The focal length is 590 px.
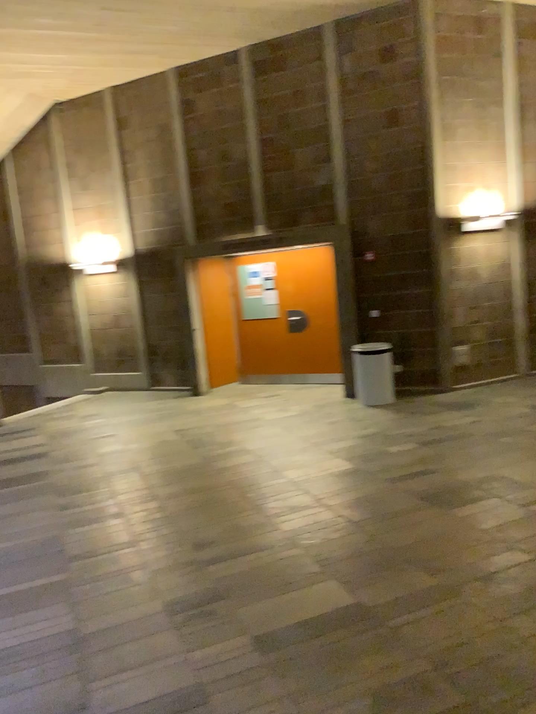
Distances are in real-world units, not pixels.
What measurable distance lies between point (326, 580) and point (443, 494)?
140cm

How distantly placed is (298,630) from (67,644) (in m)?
1.13

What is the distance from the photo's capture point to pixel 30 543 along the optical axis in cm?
407

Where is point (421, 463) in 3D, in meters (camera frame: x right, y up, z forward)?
(1.28, -0.95, 4.92)

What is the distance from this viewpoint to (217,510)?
14.4 feet

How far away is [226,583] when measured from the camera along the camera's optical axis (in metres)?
3.32

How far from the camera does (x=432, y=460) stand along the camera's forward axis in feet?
16.2

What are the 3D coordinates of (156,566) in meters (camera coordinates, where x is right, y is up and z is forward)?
(-0.67, -1.32, 3.60)

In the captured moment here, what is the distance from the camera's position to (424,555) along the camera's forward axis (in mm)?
3422

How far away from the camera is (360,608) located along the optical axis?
295 cm

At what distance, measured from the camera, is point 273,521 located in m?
4.09

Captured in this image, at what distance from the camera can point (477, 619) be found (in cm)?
277

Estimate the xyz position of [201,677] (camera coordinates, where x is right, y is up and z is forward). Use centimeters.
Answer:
(-29, -143, 258)

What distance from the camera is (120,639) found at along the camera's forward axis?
290cm
